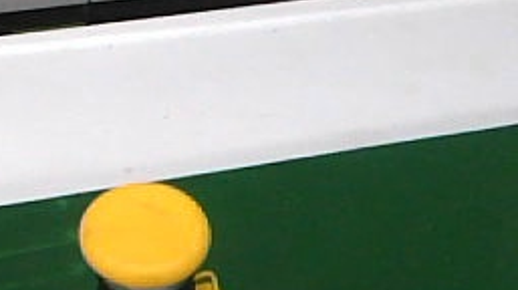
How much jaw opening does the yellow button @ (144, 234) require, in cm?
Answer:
3.8 centimeters.
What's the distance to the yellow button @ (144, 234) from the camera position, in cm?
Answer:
28.7 centimeters.
